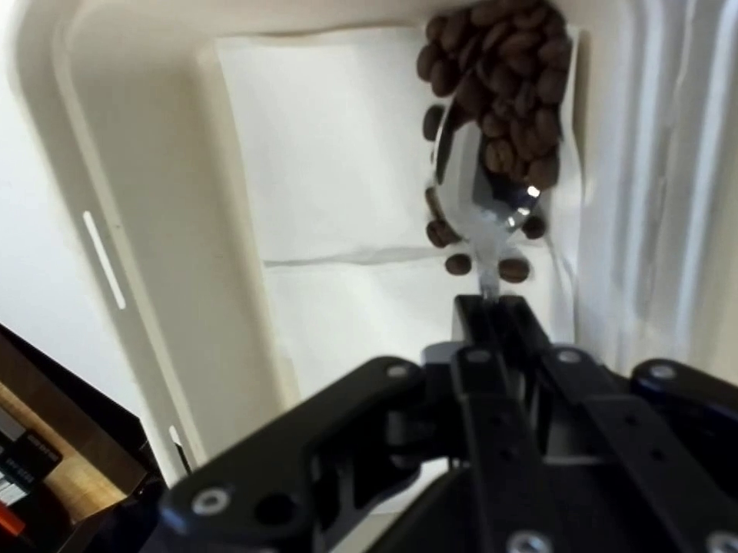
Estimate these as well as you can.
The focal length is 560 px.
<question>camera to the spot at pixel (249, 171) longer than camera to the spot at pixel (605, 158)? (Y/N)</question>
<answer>Y.</answer>
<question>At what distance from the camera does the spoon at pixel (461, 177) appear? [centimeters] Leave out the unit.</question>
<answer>16.3</answer>
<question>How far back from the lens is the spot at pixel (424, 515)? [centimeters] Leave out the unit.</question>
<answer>8.4</answer>
